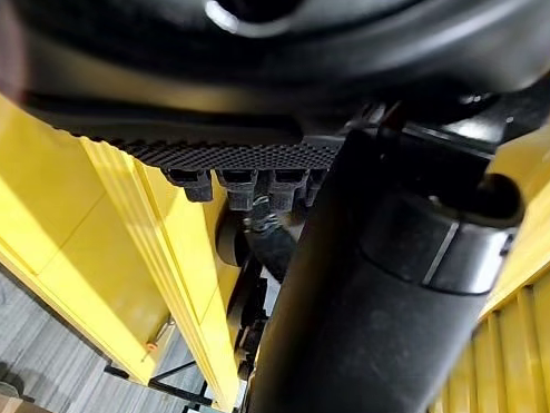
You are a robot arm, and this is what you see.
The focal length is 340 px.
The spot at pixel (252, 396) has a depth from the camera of 9.1 centimetres.
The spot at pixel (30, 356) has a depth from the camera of 105.5 centimetres.
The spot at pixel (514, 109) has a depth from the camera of 6.2 centimetres.
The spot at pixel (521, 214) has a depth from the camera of 6.2 centimetres.
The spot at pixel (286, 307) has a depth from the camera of 7.7 centimetres.
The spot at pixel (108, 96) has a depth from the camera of 6.5 centimetres.
